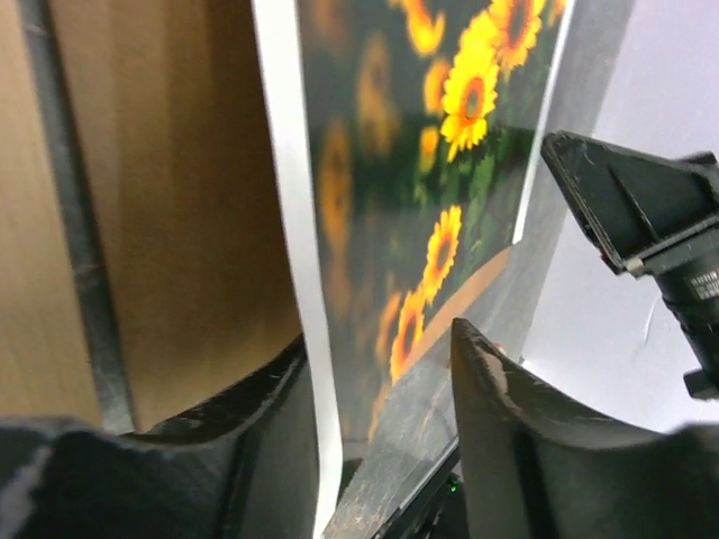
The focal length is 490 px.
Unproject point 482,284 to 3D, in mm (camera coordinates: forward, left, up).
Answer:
(347, -89, -11)

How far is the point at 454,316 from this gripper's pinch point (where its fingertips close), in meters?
0.173

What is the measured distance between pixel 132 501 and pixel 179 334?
0.275 ft

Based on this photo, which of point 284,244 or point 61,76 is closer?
point 61,76

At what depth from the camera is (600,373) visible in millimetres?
623

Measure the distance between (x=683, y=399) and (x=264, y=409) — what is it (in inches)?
26.05

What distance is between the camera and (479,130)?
0.241 m

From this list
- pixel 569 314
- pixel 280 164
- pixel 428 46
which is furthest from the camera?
pixel 569 314

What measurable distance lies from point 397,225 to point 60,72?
0.430ft

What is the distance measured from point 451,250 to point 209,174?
0.566 ft

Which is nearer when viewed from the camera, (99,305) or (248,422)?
(248,422)

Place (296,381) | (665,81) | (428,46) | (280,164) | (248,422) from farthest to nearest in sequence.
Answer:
(665,81) → (428,46) → (280,164) → (296,381) → (248,422)

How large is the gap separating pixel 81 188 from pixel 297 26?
60mm

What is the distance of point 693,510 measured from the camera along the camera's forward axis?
30 millimetres

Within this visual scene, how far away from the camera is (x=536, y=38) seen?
271 millimetres

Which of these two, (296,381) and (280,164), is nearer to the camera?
(296,381)

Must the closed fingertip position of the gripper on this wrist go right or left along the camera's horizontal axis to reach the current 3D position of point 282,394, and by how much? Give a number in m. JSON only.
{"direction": "left", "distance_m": 0.023}

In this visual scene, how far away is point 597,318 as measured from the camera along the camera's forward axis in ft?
2.005

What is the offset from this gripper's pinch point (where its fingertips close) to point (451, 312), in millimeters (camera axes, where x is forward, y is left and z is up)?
(155, -49, -8)

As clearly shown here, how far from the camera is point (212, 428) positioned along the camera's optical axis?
0.242 ft

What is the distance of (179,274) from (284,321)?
0.157 ft

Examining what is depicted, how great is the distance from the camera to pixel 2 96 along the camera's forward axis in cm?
6.9

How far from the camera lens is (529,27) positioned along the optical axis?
0.256m

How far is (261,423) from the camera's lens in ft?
0.245

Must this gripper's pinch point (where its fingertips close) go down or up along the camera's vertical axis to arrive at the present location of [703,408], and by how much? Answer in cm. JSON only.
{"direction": "down", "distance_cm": 15.2}

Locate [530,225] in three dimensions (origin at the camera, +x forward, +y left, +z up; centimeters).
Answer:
(43.3, -15.7, 4.1)

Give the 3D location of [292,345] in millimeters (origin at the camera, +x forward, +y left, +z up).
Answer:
(122, 16, -19)
